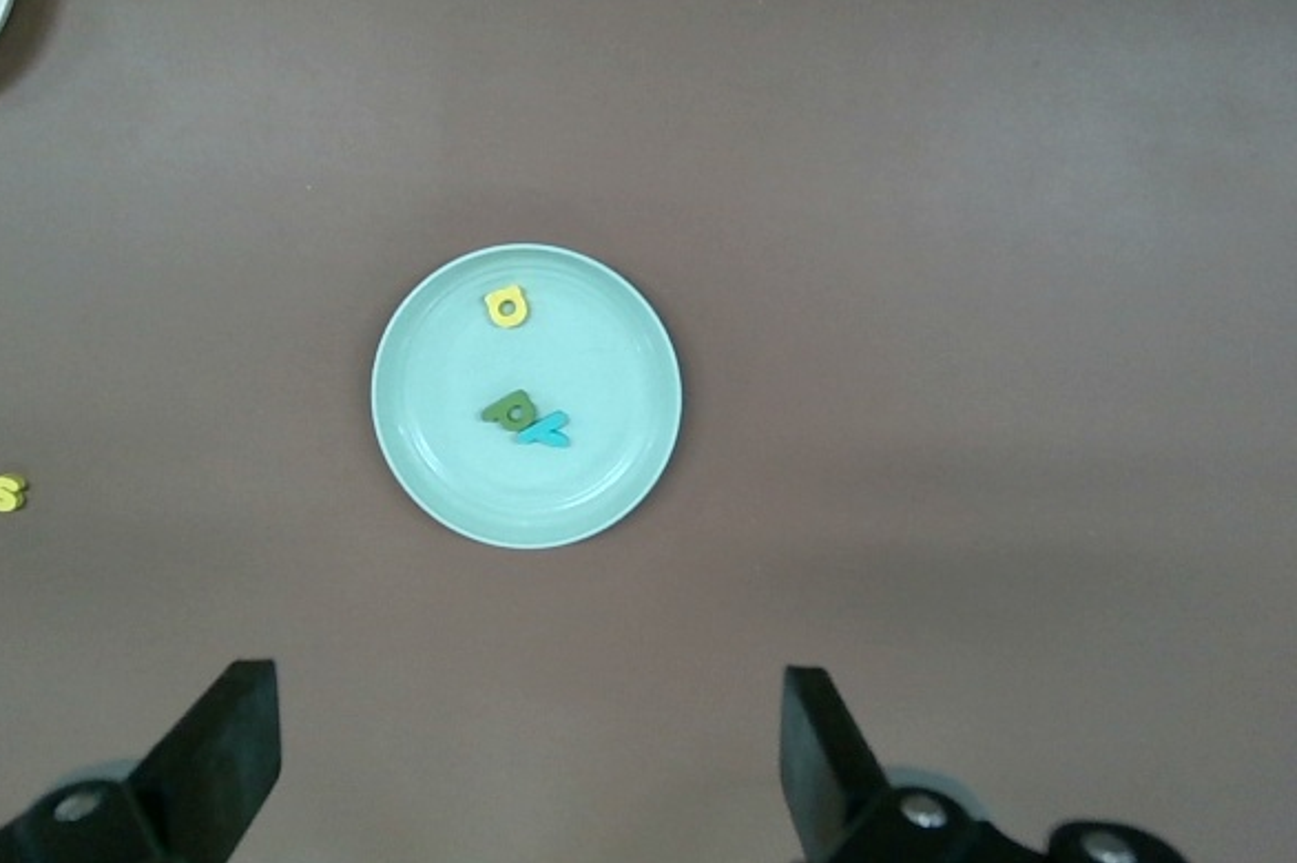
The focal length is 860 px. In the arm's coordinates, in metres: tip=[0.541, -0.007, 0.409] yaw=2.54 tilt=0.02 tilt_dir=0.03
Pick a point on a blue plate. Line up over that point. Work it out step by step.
Blue plate: at (592, 357)
Where the gripper would land: (580, 386)
Error right in the image ≈ 0.009 m
Error up in the image ≈ 0.019 m
Image right, in the arm's axes = (cos(yaw), sin(yaw)) = (cos(2.54), sin(2.54)) = (-0.824, 0.566)
Image up, in the arm's axes = (-sin(yaw), cos(yaw)) = (-0.566, -0.824)
Move = error right × image right + error up × image up = 0.009 × (-0.824, 0.566) + 0.019 × (-0.566, -0.824) = (-0.018, -0.011) m
New position = tip + move = (0.541, -0.007) + (-0.018, -0.011) = (0.523, -0.018) m
Distance to move = √((-0.018)² + (-0.011)²) = 0.021 m
Lined up already (within 0.02 m)? 0.021 ≥ 0.02, so no
